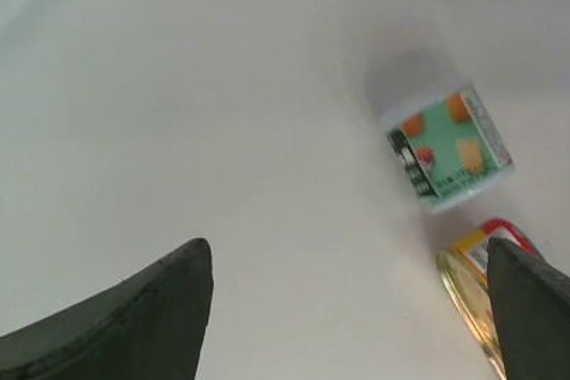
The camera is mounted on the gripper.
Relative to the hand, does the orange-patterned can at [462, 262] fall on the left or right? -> The orange-patterned can at [462, 262]? right.
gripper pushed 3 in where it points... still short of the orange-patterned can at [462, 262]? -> Yes.
